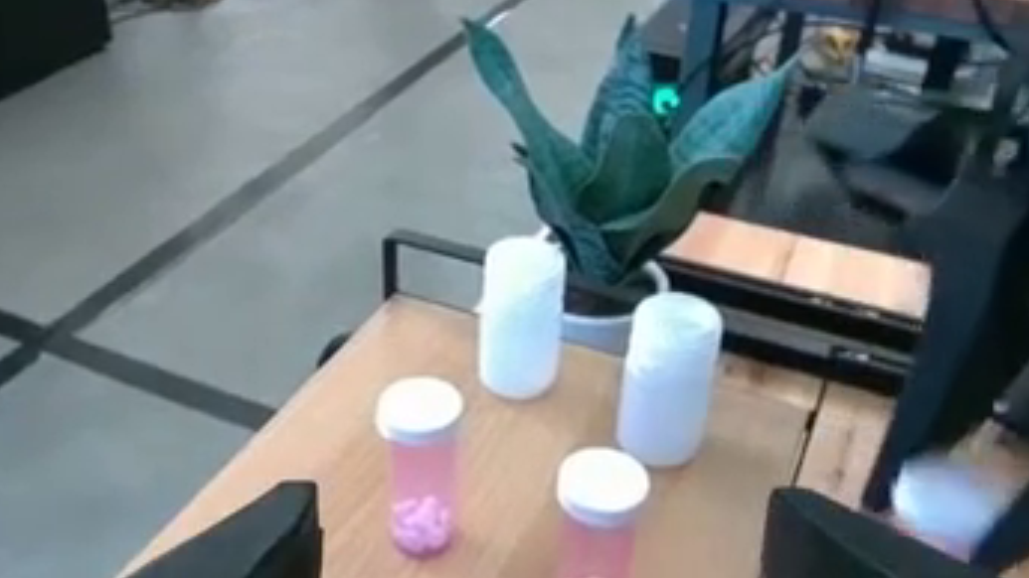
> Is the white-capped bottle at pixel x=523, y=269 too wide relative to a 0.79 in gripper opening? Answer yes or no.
Yes.
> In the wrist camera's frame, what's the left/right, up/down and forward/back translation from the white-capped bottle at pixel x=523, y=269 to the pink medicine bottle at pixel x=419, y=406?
1.4 in left / 2.0 in down / 2.7 in back.
